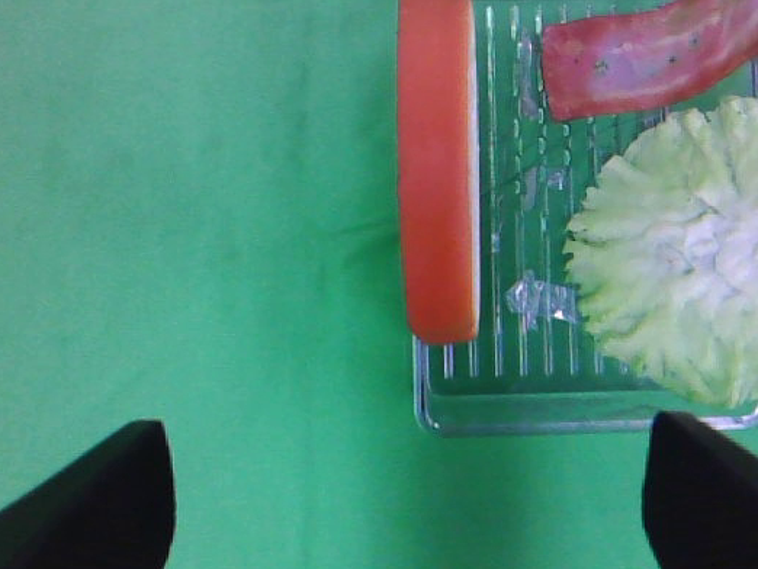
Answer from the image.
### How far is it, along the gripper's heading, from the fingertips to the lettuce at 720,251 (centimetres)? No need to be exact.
16 centimetres.

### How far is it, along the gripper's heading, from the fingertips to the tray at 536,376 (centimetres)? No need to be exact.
17 centimetres.

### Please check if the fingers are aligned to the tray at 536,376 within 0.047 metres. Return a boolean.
False

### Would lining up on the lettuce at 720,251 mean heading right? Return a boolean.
True

